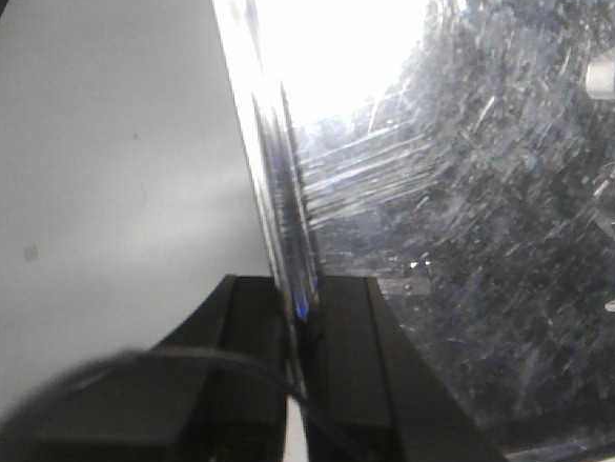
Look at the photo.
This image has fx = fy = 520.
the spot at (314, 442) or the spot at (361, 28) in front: the spot at (314, 442)
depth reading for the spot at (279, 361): 0.092 m
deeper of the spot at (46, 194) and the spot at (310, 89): the spot at (46, 194)
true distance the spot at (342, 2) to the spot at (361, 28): 0.010 m
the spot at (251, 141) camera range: 0.165 m
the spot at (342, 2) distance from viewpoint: 0.162 m
